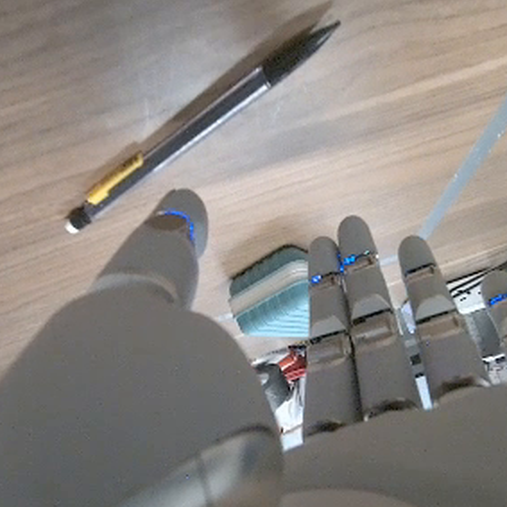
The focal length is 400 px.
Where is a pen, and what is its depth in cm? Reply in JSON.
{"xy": [289, 56], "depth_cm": 14.8}
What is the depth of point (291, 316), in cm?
31.4
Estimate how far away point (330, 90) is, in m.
0.176
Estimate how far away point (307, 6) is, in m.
0.137
